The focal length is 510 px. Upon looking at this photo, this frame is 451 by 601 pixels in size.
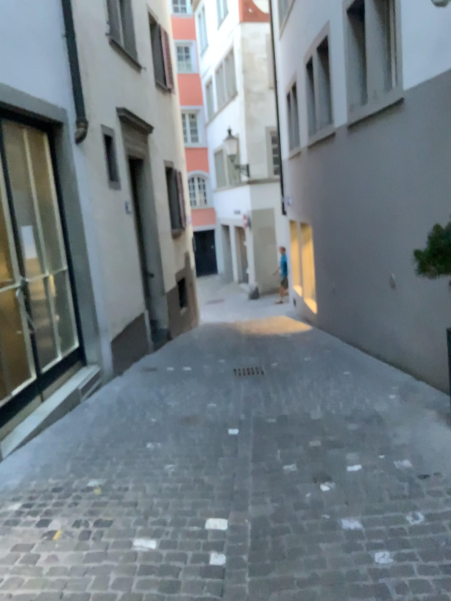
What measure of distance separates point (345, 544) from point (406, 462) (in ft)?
3.21

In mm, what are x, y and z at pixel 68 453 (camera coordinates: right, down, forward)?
(-1128, 1149, 3662)

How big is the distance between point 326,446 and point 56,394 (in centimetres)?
267

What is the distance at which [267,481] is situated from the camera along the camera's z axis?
304cm

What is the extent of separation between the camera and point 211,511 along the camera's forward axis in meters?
2.70

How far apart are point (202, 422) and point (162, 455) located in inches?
29.2

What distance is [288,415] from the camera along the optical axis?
14.1ft

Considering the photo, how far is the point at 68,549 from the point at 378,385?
3361mm

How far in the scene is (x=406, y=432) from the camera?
3.62m

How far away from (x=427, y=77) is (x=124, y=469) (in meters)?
3.95

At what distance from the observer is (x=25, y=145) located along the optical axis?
15.1ft

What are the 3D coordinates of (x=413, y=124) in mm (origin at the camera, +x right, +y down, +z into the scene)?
(1697, -1523, 4559)

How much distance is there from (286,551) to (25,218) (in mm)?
3574

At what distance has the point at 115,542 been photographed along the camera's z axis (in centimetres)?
244

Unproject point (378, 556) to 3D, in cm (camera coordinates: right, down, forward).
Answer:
(66, 113, 217)

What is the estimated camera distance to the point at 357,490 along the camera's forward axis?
2.80 meters

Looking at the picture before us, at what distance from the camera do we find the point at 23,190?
4.52m

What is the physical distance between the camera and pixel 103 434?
4023 millimetres
